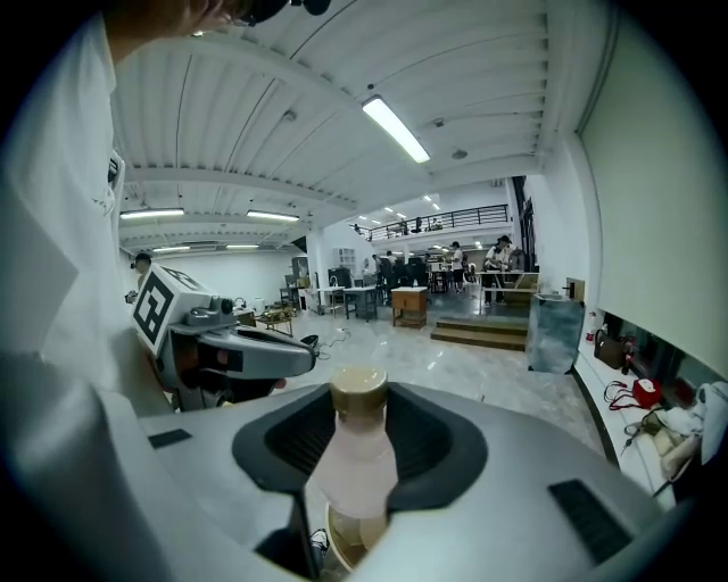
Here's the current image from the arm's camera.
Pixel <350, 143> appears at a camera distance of 1.81 meters.
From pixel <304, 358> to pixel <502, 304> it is 4.22 meters.
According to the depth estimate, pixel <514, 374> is 1.38 meters from the camera.
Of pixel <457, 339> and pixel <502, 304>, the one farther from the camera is pixel <502, 304>.
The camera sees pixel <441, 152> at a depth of 1.97 meters.
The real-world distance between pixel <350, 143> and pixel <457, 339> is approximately 3.12 meters.
